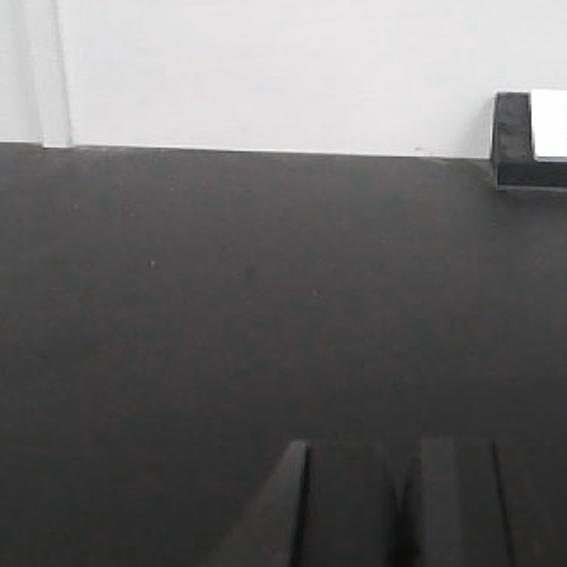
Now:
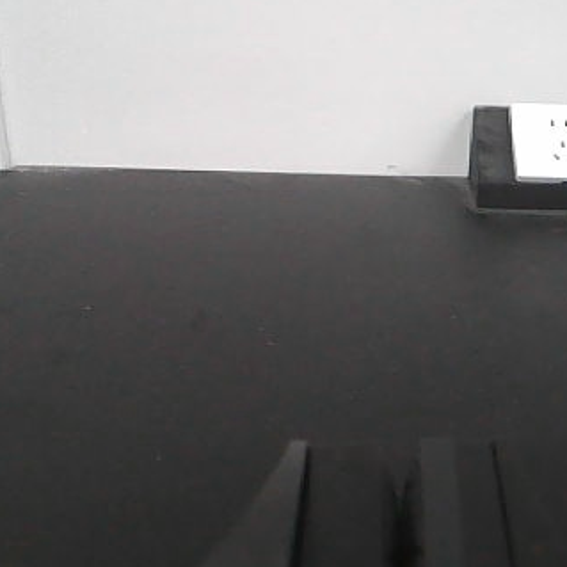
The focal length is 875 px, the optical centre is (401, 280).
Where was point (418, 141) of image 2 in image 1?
[444, 125]
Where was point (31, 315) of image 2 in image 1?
[101, 270]
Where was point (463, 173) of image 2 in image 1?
[485, 154]
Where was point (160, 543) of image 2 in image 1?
[224, 444]
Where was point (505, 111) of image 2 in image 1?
[525, 96]
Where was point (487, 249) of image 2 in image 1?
[506, 221]
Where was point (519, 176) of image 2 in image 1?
[537, 156]
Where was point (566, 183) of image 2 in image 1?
out of view
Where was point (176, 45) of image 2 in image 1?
[224, 35]
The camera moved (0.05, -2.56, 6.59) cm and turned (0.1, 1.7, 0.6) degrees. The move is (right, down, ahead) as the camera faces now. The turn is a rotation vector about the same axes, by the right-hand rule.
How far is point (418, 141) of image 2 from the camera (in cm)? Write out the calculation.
Same point in image 1: (444, 125)
Lens distortion: small
With the camera's turn undone = (444, 125) rotated by (-0.1, -1.7, -0.6) degrees = (416, 126)
Shift in y = 126 - 141 = -15 px
Pixels from centre = 126 - 280 = -154 px
Depth = (focal length * move down - pixels from centre * move ahead) / shift = (875 * (-2.56) - (-154) * 6.59) / (-15) = (-2240 - (-1014.86)) / (-15) = -1225.14 / (-15) = 81.7 cm
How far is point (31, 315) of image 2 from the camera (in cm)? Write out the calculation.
Same point in image 1: (101, 270)
Lens distortion: small
With the camera's turn undone = (101, 270) rotated by (-0.1, -1.7, -0.6) degrees = (72, 275)
Shift in x = 72 - 31 = 41 px
Pixels from centre = 72 - 401 = -329 px
Depth = (focal length * move right - pixels from centre * move ahead) / shift = (875 * 0.05 - (-329) * 6.59) / 41 = (43.75 - (-2168.11)) / 41 = 2211.86 / 41 = 53.9 cm
